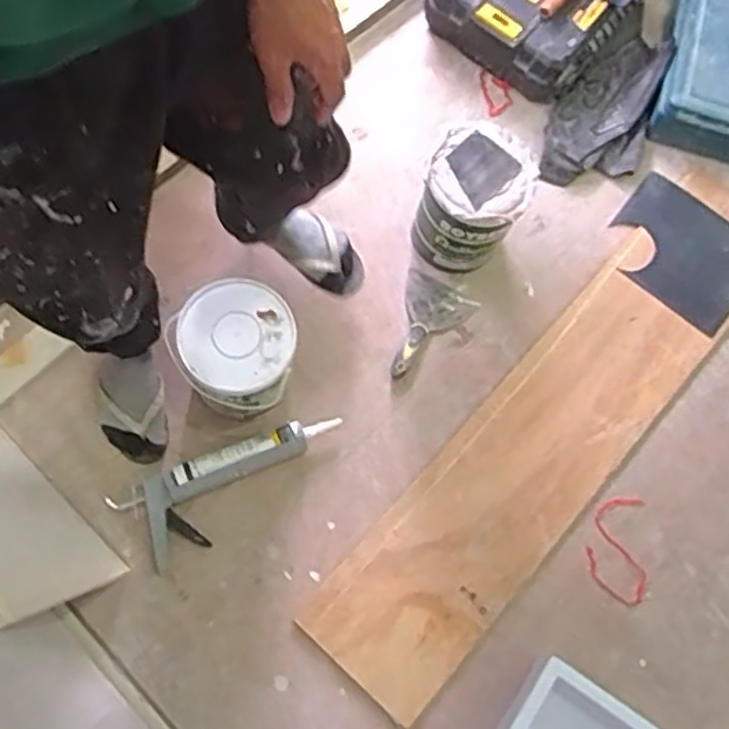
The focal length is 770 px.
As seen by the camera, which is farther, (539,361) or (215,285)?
(539,361)

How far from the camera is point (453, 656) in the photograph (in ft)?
3.901

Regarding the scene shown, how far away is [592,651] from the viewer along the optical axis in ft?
3.929

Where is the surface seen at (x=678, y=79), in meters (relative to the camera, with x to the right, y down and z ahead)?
(0.577, -0.525, 1.432)

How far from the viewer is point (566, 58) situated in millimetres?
1397

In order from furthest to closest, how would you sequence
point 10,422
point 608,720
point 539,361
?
1. point 539,361
2. point 10,422
3. point 608,720

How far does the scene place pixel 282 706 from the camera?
115.3 centimetres

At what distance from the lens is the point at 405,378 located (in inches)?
52.30

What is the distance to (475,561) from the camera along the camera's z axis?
122.8cm

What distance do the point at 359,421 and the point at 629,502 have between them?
0.470 meters

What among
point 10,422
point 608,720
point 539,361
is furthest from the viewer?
point 539,361

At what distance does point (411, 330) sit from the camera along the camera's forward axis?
4.443ft

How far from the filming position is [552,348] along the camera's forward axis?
54.20 inches

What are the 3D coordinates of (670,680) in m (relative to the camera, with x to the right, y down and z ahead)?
(0.471, 0.486, 1.191)

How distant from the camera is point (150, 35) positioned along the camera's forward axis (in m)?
0.556

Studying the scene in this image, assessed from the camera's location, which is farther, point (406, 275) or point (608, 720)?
point (406, 275)

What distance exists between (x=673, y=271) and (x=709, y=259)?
78 millimetres

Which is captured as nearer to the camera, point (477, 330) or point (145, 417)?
point (145, 417)

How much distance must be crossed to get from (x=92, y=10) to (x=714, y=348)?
1237mm

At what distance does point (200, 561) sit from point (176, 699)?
0.665ft

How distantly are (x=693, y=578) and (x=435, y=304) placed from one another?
24.45 inches

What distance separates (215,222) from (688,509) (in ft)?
3.098

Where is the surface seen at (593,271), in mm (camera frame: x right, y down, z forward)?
(418, -170, 1417)
